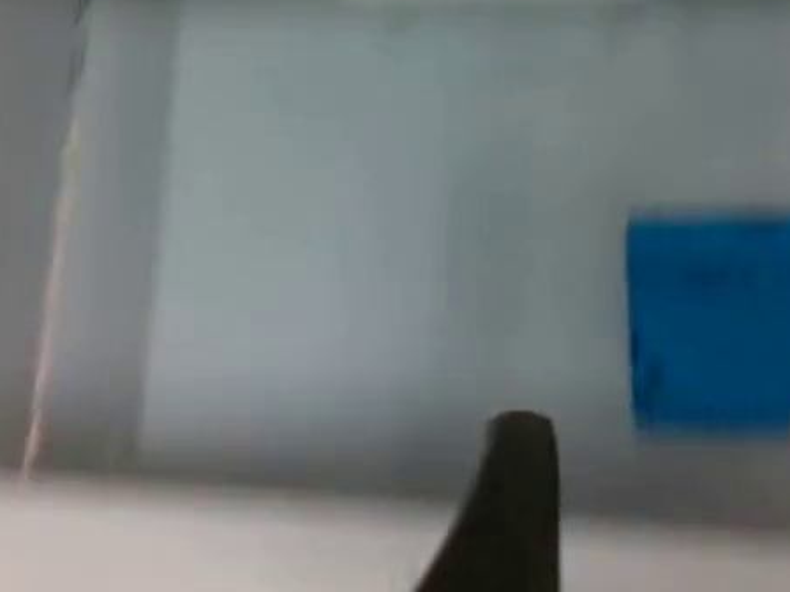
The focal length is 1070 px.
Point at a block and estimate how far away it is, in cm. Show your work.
Position in the image: (748, 318)
Opposite edges: (749, 210), (749, 434)
Apparent size = 434 − 210 = 224 px
Actual size ≈ 4.7 cm
Depth = focal length × actual size / apparent size = 1070 × 4.7 / 224 = 22.5 cm
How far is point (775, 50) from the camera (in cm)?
30.4
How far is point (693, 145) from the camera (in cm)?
30.6
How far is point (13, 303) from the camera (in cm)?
32.7
